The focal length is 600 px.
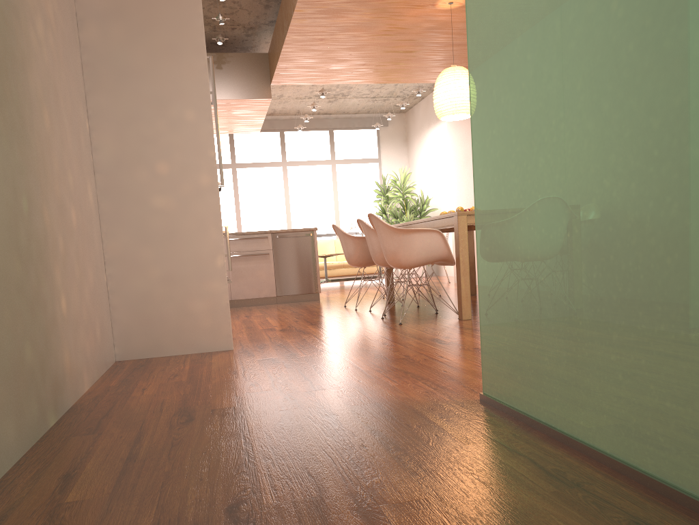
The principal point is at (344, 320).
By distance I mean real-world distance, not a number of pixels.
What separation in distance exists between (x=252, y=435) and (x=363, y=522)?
0.76 metres

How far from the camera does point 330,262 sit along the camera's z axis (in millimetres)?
10828

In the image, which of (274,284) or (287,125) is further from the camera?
(287,125)

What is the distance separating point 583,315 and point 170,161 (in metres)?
2.88

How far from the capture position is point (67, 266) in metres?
2.74

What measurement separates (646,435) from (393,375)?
1.46 m

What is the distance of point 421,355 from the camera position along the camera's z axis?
10.5ft

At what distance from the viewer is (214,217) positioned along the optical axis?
3771mm

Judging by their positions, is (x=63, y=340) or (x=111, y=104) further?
(x=111, y=104)

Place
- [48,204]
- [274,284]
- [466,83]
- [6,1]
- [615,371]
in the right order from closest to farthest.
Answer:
[615,371] < [6,1] < [48,204] < [466,83] < [274,284]

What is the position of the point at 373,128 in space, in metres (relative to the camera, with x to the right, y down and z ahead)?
(0.60, -4.03, 12.60)

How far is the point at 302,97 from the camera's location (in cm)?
1088

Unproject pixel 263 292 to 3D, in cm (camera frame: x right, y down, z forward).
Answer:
(-99, -34, 736)

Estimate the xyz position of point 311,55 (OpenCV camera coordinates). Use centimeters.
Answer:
(-37, -299, 677)

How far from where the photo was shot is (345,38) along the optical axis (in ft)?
20.8

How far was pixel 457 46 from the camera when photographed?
681cm

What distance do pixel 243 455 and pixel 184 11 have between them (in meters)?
2.99

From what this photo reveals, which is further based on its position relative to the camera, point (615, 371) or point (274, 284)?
point (274, 284)

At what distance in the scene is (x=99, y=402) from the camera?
8.57 ft

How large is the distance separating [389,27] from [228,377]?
4615 mm

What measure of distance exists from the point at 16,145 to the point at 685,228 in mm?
2121

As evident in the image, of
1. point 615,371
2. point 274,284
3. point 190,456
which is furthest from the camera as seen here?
point 274,284

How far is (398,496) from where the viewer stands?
140 centimetres
